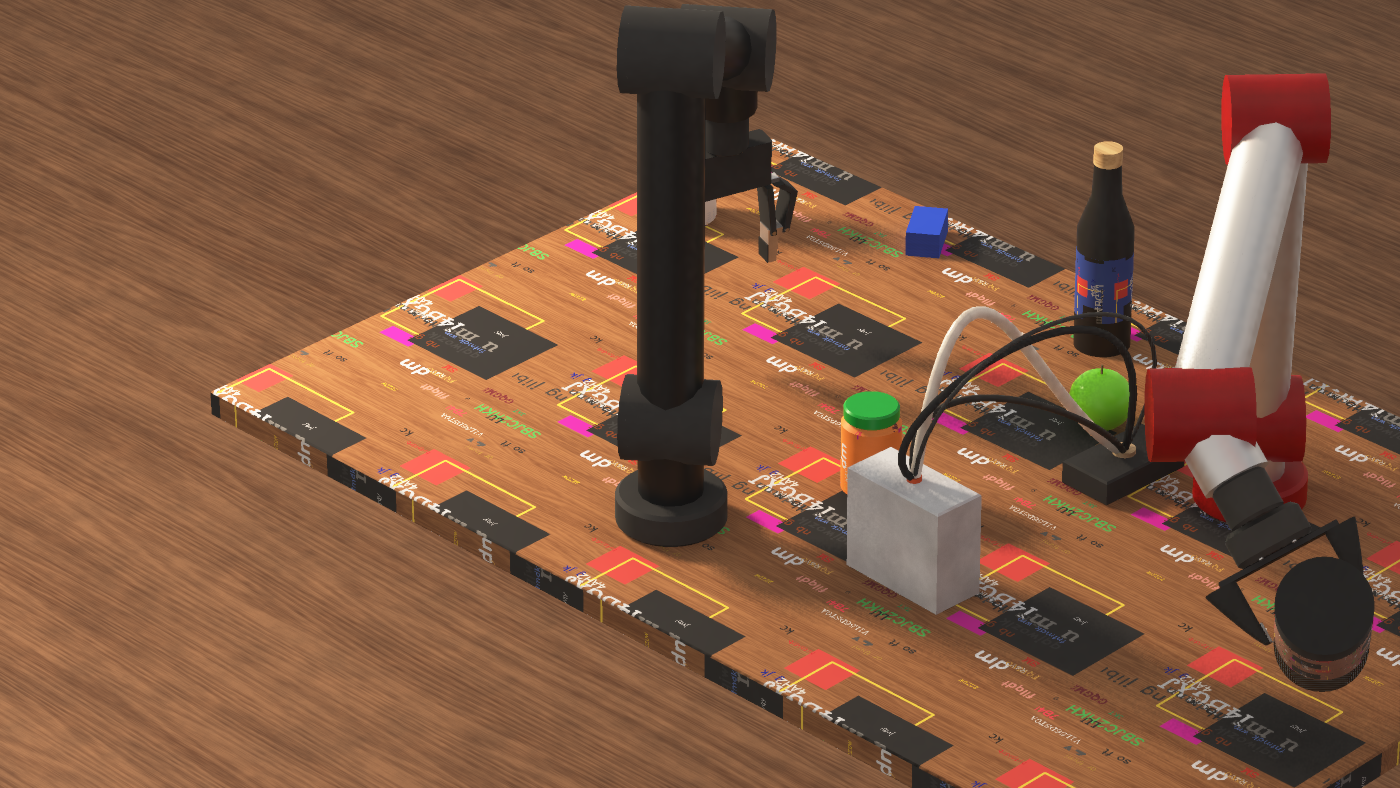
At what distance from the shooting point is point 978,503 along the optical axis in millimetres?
5260

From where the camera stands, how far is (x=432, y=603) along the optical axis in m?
6.837

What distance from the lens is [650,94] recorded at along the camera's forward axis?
205.00 inches

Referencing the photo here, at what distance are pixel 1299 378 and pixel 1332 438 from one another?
183 millimetres

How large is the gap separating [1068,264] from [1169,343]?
6.095ft

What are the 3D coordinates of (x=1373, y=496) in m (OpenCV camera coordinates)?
(0.675, 0.103, 5.471)

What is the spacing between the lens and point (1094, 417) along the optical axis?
5.556 m

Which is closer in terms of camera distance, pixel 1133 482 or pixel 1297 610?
pixel 1297 610

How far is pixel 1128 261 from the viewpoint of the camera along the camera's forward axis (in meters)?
5.676

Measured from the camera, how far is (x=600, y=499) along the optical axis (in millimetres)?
5476

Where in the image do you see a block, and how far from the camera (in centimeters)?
(926, 232), 590.3 centimeters

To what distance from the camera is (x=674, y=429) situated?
210.28 inches

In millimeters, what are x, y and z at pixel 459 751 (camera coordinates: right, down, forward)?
(-288, 429, 6547)

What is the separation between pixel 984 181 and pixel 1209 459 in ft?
9.363

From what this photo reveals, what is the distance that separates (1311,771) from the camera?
5043 millimetres

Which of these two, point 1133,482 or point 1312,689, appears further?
point 1133,482

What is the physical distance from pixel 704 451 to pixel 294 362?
0.577 metres

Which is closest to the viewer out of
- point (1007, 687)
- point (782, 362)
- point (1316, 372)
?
point (1007, 687)
